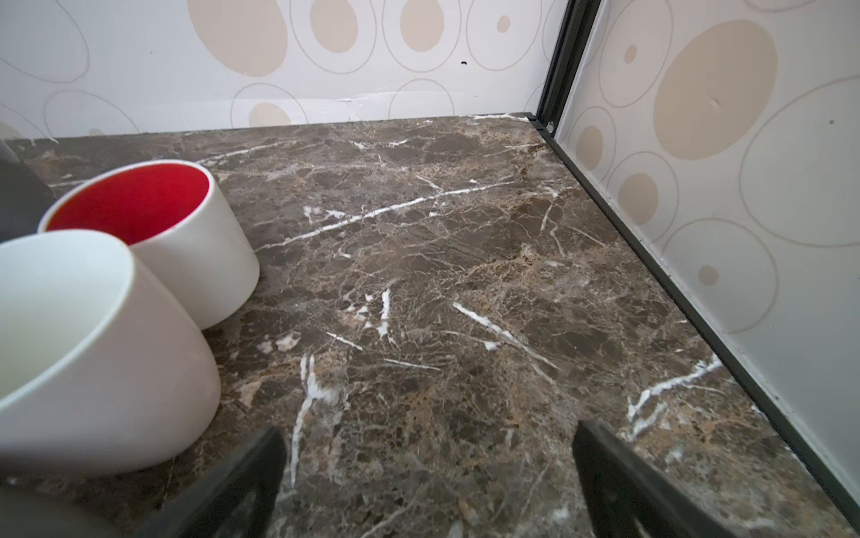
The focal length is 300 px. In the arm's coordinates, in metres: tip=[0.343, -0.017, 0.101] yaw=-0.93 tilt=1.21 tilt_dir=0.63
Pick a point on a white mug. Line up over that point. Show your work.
White mug: pixel (112, 383)
Where the gripper would land: (423, 488)
Offset right in the image ≈ -0.118 m
Offset up in the image ≈ 0.021 m
Image right, in the arm's axes = (cos(yaw), sin(yaw)) = (cos(-0.93), sin(-0.93)) = (0.598, -0.802)
Image up, in the arm's axes = (-sin(yaw), cos(yaw)) = (0.802, 0.598)
Move = offset right × image right + offset up × image up = -0.118 × (0.598, -0.802) + 0.021 × (0.802, 0.598) = (-0.054, 0.107) m
New position = tip + move = (0.343, -0.017) + (-0.054, 0.107) = (0.289, 0.090) m
Distance to move = √((-0.054)² + 0.107²) = 0.120 m
Lined up already (within 0.02 m)? 0.120 ≥ 0.02, so no
